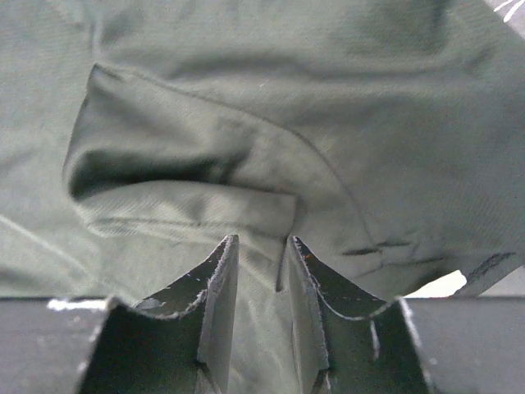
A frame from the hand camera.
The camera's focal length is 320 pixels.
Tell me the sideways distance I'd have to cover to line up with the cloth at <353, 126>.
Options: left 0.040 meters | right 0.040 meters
right 0.040 meters
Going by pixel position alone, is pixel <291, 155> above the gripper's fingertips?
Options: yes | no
yes
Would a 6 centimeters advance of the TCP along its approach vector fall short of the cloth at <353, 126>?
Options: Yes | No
No
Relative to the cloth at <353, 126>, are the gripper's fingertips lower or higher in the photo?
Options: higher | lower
lower
